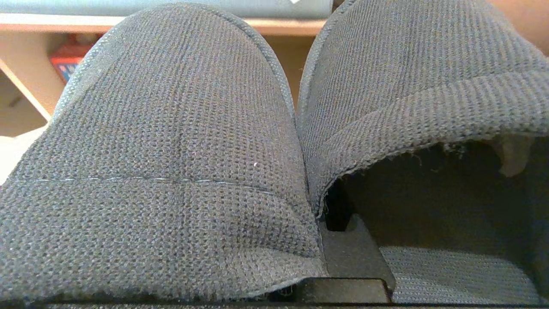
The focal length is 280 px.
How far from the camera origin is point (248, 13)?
550mm

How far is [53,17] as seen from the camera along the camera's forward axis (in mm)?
541
